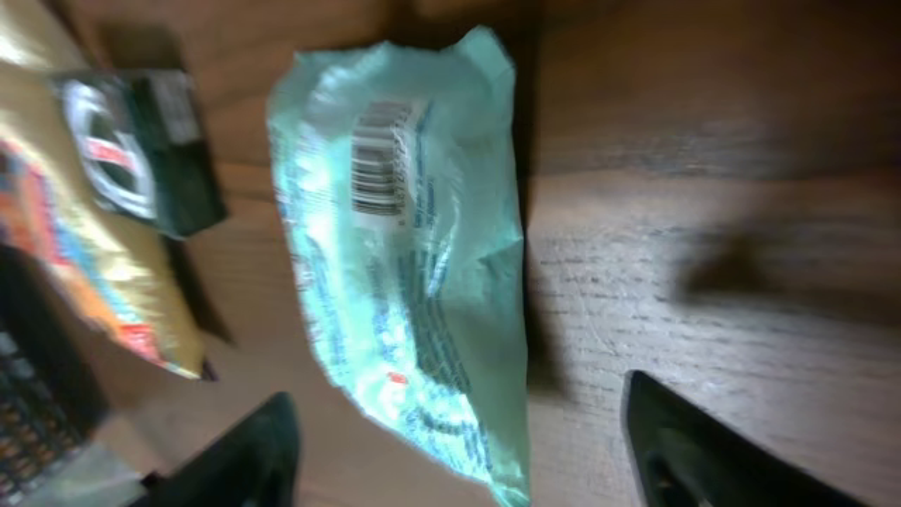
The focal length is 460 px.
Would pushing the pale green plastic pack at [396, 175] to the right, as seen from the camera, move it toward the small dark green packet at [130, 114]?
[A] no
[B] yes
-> A
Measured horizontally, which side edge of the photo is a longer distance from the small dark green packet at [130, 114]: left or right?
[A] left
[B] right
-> B
